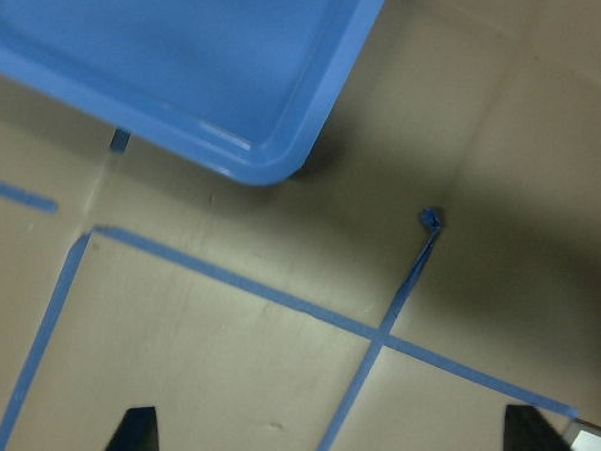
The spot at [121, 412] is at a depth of 442 millimeters.
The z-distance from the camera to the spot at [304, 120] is 371 millimeters.
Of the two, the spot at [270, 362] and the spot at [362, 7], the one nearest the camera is the spot at [362, 7].
